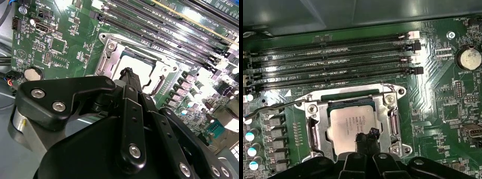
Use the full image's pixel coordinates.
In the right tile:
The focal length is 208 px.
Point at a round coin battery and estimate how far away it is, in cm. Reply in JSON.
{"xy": [471, 59], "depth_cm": 18.8}
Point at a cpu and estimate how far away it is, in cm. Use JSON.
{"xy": [346, 121], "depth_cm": 18.4}
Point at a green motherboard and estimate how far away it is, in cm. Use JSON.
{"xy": [437, 90], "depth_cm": 19.4}
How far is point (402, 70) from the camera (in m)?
0.189
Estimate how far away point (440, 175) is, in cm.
9.0
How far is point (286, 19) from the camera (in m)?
0.135
